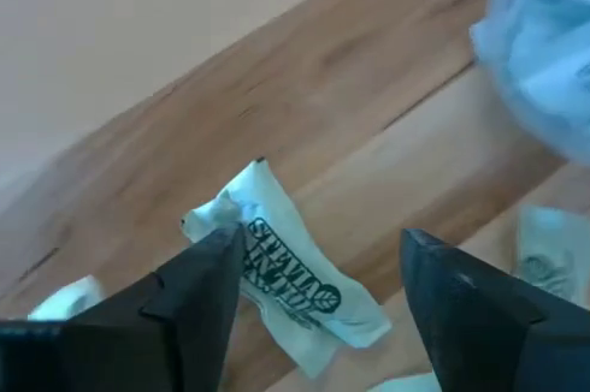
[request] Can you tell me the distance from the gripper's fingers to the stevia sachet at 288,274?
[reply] ~0.5 inches
